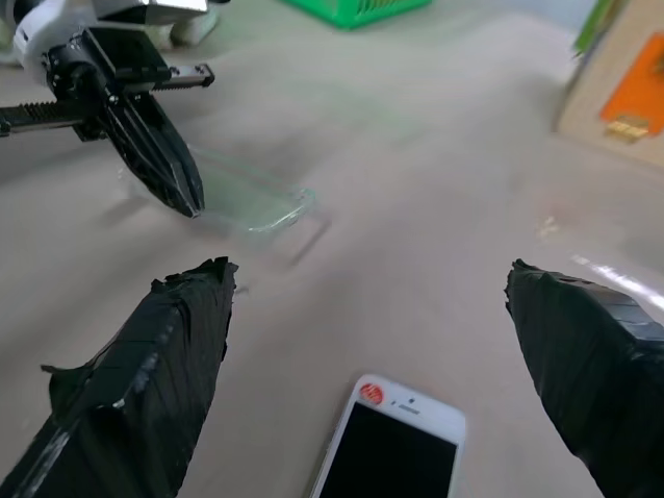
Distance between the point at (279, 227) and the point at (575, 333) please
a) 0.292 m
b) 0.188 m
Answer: b
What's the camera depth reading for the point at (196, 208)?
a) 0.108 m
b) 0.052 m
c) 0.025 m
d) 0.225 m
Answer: d
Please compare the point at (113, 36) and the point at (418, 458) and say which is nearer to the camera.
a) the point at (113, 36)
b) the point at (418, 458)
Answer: b
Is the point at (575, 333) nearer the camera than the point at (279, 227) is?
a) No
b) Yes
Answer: b
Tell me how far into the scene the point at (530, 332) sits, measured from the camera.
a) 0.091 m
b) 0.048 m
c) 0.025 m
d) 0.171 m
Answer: a
